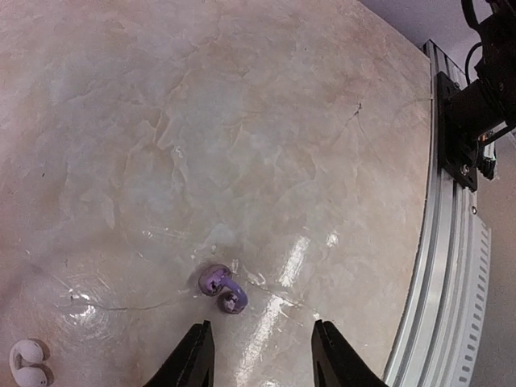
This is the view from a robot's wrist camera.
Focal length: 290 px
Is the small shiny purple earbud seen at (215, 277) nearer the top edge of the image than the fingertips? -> yes
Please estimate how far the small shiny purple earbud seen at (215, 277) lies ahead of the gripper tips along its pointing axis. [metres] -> 0.047 m
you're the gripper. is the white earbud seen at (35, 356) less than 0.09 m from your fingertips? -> no
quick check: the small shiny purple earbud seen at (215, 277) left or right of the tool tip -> left
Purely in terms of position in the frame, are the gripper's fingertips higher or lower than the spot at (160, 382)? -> higher
